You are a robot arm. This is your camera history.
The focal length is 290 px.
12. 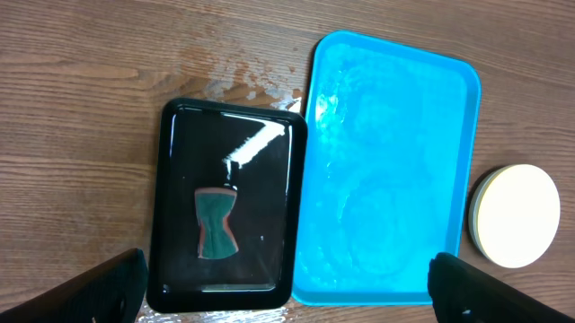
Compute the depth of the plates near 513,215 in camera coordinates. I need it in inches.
about 20.6 in
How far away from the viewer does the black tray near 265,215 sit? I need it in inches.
about 16.7 in
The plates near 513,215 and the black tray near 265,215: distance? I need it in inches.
about 17.8 in
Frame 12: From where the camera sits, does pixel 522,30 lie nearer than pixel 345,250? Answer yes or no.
no
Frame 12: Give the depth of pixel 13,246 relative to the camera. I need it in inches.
about 13.8 in
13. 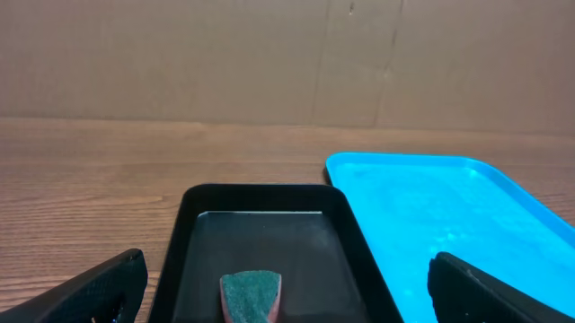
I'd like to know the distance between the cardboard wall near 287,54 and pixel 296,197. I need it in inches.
about 12.6 in
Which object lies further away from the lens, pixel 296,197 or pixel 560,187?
pixel 560,187
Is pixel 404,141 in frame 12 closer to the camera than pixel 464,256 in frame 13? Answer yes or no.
no
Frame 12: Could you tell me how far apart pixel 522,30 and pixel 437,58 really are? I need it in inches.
about 8.2 in
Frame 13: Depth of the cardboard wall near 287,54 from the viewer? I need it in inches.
about 21.9 in
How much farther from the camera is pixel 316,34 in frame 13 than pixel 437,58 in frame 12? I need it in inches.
2.9 in
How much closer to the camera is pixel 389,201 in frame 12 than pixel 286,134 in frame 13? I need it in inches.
4.2 in
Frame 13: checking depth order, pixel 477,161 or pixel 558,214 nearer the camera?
pixel 558,214
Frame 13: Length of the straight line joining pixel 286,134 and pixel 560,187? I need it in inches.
about 19.2 in
